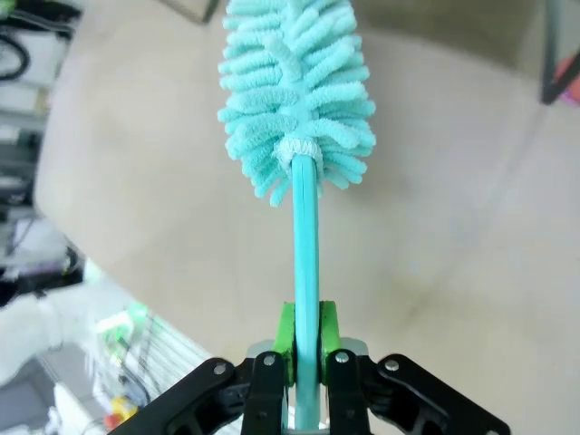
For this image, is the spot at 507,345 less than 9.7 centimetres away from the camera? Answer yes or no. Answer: No.
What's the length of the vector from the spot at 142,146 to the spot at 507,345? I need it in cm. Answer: About 48.8 centimetres.
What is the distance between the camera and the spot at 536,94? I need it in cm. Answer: Close to 21.9 centimetres.
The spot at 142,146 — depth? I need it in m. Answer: About 0.408 metres.
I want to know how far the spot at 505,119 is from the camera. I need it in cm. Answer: Maybe 23.5 centimetres.
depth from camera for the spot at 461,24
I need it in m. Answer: Roughly 0.241 metres.
